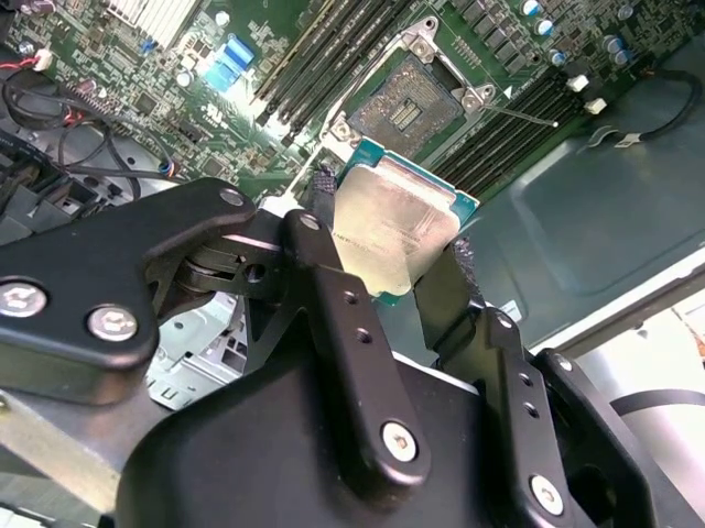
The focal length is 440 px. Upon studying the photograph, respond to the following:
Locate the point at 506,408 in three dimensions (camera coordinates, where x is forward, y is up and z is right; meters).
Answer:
(0.083, -0.028, 0.030)

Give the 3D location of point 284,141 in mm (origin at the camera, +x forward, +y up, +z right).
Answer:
(301, 83, -45)

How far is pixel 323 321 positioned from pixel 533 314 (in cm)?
17.9

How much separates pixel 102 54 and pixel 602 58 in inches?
12.20

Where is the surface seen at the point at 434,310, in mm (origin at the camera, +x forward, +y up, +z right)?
(143, -16, 27)

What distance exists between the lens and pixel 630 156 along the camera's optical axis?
0.245 metres

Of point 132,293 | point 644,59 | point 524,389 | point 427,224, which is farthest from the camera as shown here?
point 644,59

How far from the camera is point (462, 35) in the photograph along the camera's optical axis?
25.9 centimetres

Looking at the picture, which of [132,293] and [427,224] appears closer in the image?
[132,293]

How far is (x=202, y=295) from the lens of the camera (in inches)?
3.96

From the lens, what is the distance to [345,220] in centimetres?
14.3

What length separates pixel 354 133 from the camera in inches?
11.52

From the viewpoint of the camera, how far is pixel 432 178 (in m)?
0.141

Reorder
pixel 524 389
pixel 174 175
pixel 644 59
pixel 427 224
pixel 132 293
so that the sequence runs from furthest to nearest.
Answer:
pixel 174 175
pixel 644 59
pixel 427 224
pixel 524 389
pixel 132 293

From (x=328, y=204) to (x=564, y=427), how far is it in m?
0.085

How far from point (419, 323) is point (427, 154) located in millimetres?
117

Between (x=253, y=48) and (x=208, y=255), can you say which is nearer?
(x=208, y=255)

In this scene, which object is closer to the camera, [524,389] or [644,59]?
[524,389]

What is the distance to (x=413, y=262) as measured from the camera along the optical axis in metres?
0.153

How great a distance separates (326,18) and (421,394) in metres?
0.242

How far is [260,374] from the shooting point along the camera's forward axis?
7.1cm

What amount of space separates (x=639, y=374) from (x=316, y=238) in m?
0.341

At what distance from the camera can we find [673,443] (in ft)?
0.988
